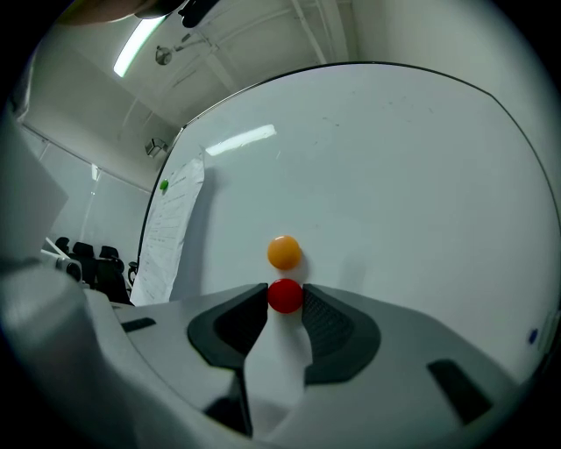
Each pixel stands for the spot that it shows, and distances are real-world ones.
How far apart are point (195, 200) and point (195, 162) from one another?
9.8 centimetres

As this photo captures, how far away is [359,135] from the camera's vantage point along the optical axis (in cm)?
12.4

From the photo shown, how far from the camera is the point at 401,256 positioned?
8.4cm

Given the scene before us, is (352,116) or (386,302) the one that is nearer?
(386,302)

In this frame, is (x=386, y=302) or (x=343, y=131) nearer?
(x=386, y=302)

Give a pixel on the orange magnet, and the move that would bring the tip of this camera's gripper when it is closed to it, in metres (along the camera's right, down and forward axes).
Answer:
[285,251], offset (0.009, -0.029, 0.000)

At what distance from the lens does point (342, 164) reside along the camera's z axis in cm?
12.2

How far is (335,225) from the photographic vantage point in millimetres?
109

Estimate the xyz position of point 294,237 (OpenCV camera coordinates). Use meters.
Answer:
(0.010, 0.014, 0.118)

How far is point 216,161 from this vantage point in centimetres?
19.4

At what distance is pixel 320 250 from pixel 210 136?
30.7 centimetres

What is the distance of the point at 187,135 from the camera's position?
0.304 m

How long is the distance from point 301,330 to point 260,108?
333 mm

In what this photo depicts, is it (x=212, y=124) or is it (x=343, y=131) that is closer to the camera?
(x=343, y=131)

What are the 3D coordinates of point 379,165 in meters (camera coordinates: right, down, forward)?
(0.096, -0.056, 0.108)

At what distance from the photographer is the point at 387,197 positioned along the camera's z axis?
0.326 ft

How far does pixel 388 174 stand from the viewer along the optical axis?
10.3 cm

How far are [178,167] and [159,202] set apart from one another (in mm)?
91

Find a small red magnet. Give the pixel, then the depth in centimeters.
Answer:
[285,296], 10.3 centimeters
